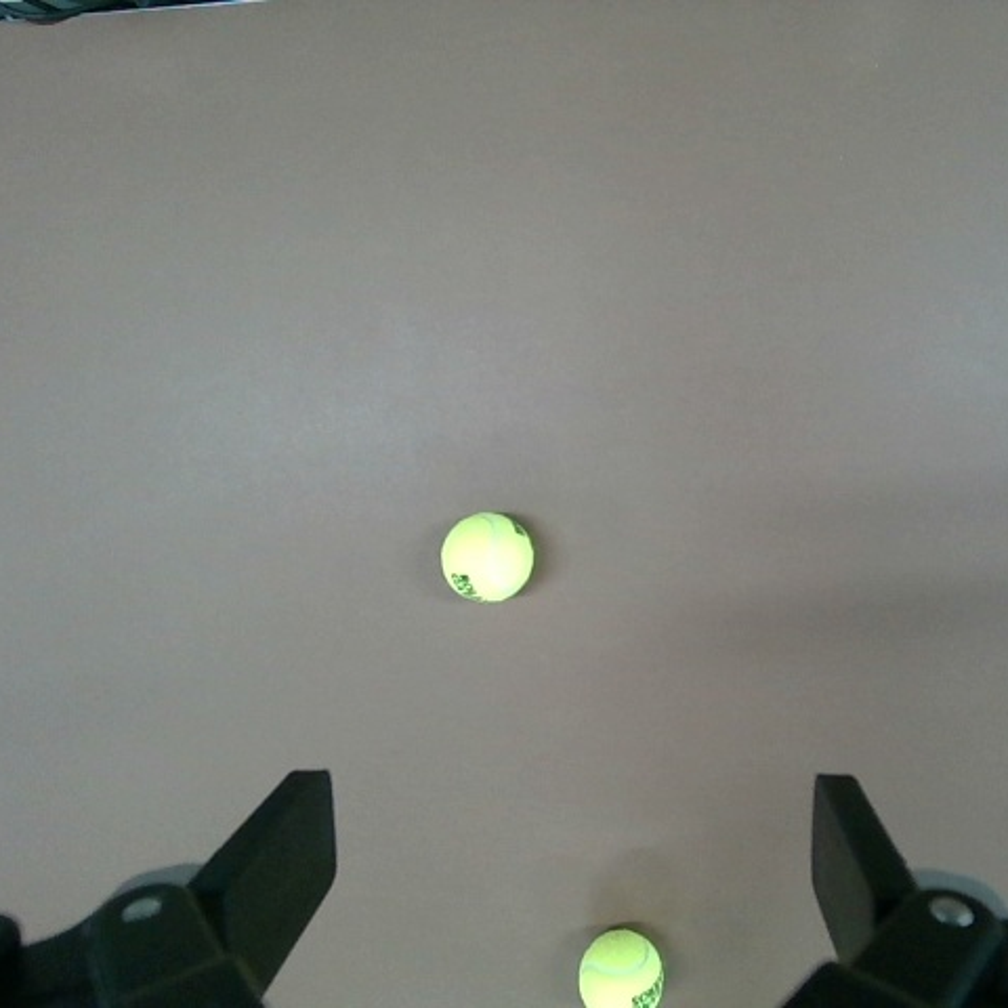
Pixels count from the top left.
- the ball at (488, 551) real width: 7 cm
